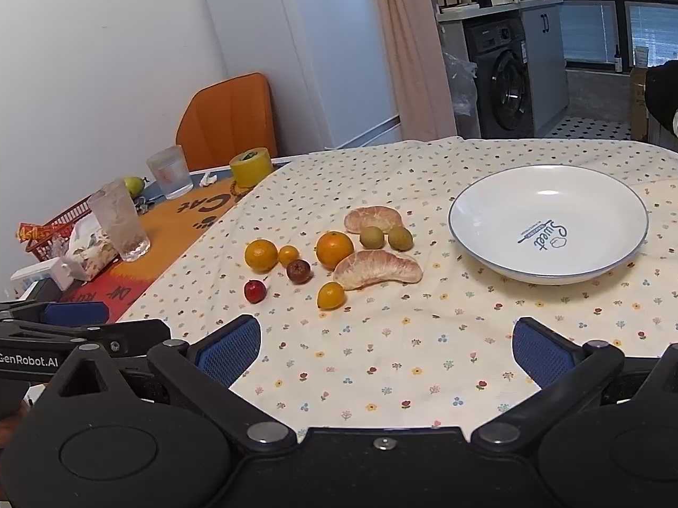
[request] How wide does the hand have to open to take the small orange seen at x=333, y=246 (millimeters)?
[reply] 41
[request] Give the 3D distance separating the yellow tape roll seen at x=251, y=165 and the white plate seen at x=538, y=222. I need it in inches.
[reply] 20.4
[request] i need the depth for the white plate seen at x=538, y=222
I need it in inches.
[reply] 16.2
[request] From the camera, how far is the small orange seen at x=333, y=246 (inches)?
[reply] 16.4
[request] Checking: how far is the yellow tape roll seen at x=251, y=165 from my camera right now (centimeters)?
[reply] 69.8
